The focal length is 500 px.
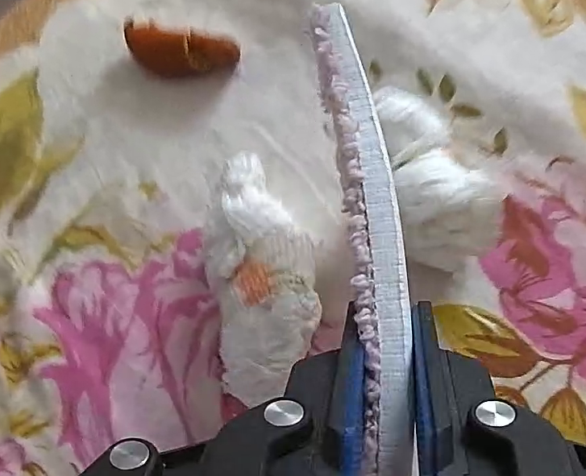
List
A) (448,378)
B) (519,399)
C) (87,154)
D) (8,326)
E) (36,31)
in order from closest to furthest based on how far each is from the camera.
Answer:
(448,378) < (519,399) < (8,326) < (87,154) < (36,31)

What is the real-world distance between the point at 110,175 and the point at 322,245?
4.42 inches

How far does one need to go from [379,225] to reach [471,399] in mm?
47

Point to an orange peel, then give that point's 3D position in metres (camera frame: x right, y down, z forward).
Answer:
[180,50], at (-0.059, -0.090, 0.230)

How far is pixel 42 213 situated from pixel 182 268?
91mm

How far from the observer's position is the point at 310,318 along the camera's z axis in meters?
0.156

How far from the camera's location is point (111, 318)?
19.4 centimetres

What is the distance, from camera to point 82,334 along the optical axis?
19.4 centimetres

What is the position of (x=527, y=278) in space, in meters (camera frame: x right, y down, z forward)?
(0.082, 0.015, 0.162)

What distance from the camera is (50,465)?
172mm

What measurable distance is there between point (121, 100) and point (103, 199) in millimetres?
61

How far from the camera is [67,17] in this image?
0.308 meters

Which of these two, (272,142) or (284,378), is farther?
(272,142)

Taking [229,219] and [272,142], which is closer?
[229,219]

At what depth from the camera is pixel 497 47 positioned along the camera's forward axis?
7.91 inches

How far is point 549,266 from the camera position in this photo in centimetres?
16.1

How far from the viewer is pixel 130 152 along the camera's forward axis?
0.230 metres

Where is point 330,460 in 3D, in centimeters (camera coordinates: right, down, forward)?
(0.4, 3.5, 7.2)
